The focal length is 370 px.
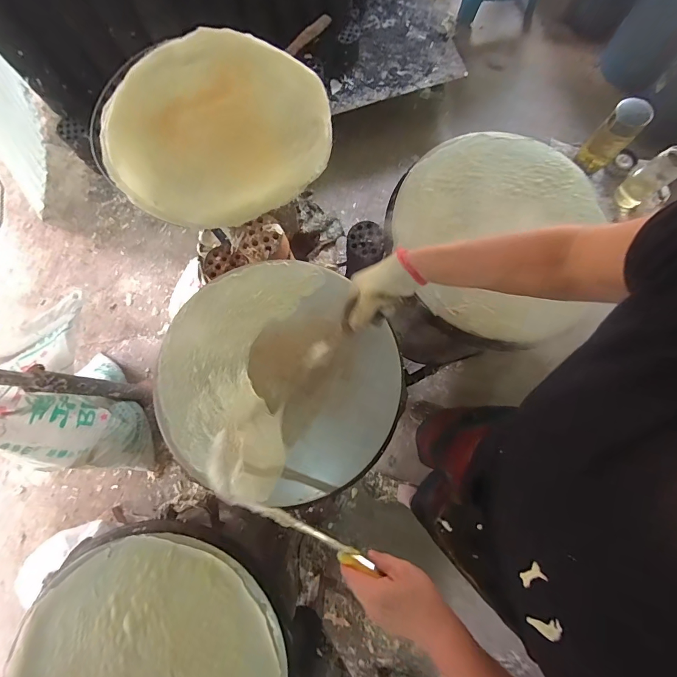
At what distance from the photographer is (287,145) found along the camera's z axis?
66.7 centimetres

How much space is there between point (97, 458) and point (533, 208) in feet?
4.467

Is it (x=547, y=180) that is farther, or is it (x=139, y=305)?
(x=139, y=305)

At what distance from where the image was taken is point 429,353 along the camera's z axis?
1.072 meters

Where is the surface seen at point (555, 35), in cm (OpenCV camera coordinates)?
(99.9, -139.6, 171.7)

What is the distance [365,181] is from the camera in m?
1.564

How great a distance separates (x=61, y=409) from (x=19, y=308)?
0.662 m

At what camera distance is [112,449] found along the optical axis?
47.08 inches

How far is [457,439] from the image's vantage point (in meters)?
0.613

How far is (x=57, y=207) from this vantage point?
5.051 ft

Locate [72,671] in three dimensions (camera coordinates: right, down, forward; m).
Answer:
(-0.366, 0.459, 0.510)

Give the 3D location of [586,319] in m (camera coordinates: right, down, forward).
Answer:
(0.399, -0.030, 0.597)

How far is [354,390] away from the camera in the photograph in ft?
1.935

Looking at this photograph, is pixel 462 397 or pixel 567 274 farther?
pixel 462 397

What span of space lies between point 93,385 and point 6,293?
82.4cm

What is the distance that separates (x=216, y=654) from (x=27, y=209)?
178.3cm

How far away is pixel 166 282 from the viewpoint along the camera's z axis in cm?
147.1

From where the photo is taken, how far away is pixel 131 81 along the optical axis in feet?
2.147

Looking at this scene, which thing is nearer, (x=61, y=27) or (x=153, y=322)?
(x=61, y=27)

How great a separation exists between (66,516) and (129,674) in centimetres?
106.7

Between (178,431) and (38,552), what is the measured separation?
108.4cm

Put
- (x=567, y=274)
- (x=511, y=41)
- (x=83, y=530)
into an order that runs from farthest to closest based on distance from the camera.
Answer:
(x=511, y=41), (x=83, y=530), (x=567, y=274)

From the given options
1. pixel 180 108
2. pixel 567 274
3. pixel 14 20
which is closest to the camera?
pixel 567 274
